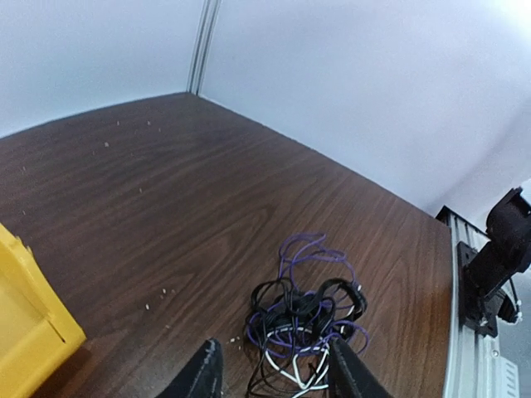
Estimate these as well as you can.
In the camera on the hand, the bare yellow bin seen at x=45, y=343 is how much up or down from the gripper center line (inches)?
Down by 1.6 in.
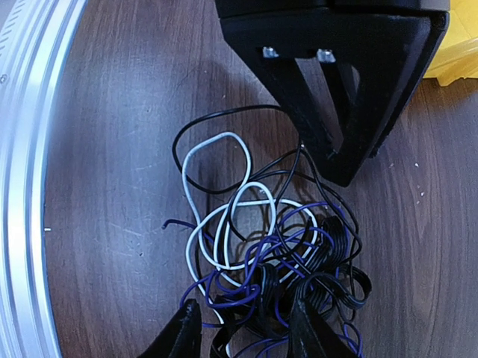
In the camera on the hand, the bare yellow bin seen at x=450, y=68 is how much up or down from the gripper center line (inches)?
Up by 4.3 in.
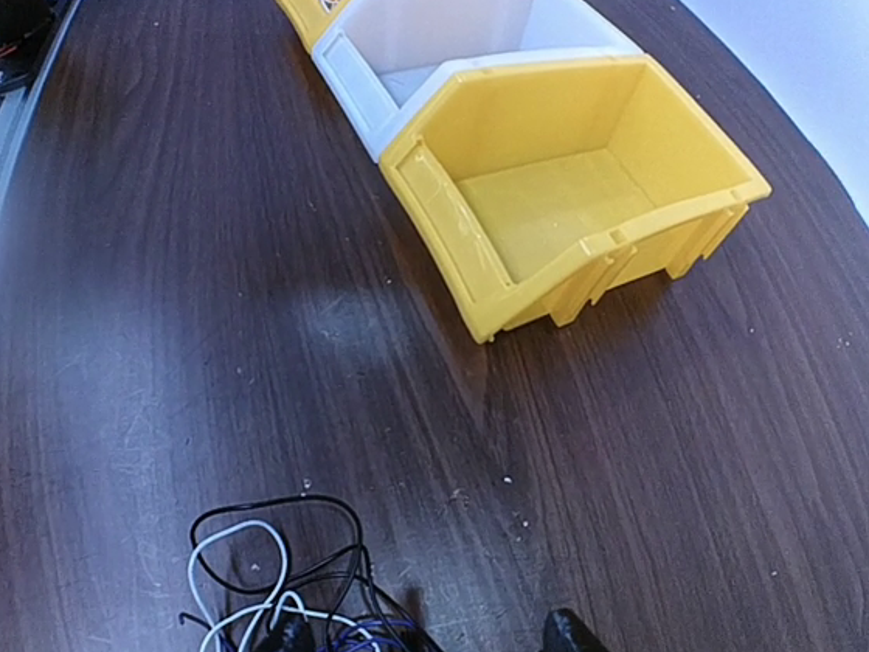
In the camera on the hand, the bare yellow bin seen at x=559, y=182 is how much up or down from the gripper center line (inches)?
Up by 2.5 in.
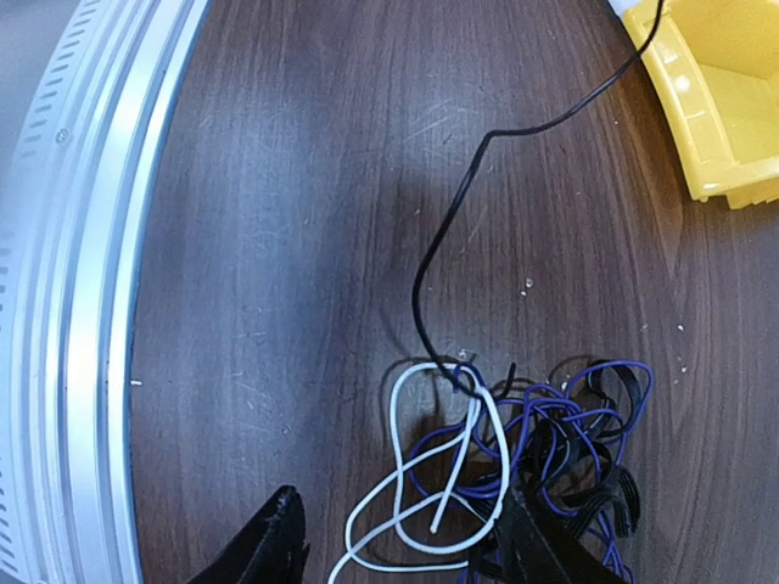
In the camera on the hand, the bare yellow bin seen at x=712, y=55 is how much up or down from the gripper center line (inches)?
Up by 6.2 in.
